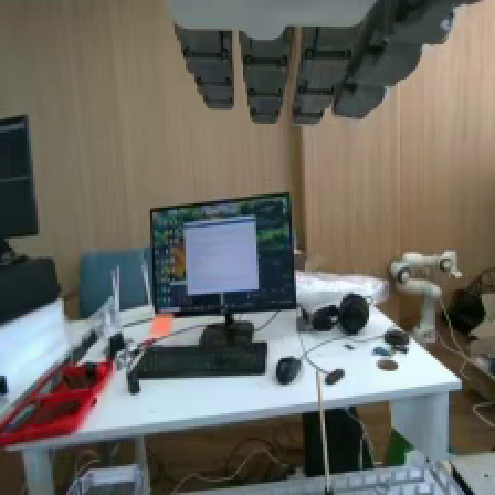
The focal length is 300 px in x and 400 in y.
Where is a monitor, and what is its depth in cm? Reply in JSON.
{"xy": [224, 255], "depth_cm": 115.7}
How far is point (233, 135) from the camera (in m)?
2.617
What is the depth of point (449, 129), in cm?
263.3
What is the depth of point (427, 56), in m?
2.560
